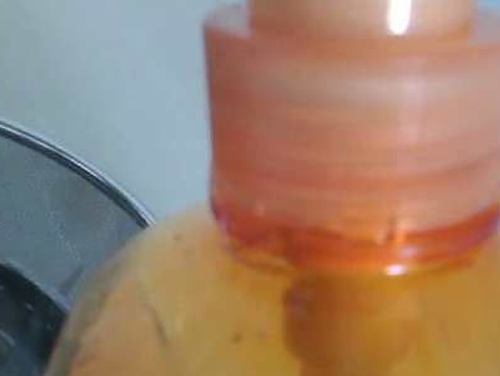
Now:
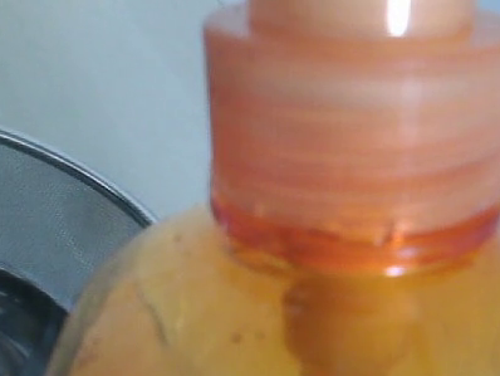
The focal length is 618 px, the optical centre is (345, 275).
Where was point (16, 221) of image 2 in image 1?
[3, 209]
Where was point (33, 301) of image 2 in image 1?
[18, 289]
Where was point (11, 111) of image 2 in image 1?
[2, 100]
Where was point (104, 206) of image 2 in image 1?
[92, 195]
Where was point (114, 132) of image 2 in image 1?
[106, 122]
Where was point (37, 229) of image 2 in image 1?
[23, 217]
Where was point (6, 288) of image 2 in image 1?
out of view
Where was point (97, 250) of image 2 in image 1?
[84, 239]
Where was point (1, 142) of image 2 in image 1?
out of view
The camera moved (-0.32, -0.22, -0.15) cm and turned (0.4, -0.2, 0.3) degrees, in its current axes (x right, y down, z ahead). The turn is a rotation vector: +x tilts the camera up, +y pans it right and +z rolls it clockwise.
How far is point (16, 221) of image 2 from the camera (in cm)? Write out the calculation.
Same point in image 1: (3, 209)
Lens distortion: small
Without the rotation = (3, 209) rotated by (-0.4, 0.2, -0.3) degrees = (6, 215)
Shift in x = 6 - 16 = -10 px
Pixels from centre = 6 - 345 = -339 px
Depth = (focal length × move right - pixels from centre × move ahead) / shift = (618 × (-0.32) - (-339) × (-0.15)) / (-10) = (-197.76 - 50.85) / (-10) = -248.61 / (-10) = 24.9 cm
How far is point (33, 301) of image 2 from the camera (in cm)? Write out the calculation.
Same point in image 1: (18, 289)
Lens distortion: small
Without the rotation = (18, 289) rotated by (-0.4, 0.2, -0.3) degrees = (21, 295)
Shift in x = 21 - 33 = -12 px
Pixels from centre = 21 - 345 = -324 px
Depth = (focal length × move right - pixels from centre × move ahead) / shift = (618 × (-0.32) - (-324) × (-0.15)) / (-12) = (-197.76 - 48.6) / (-12) = -246.36 / (-12) = 20.5 cm
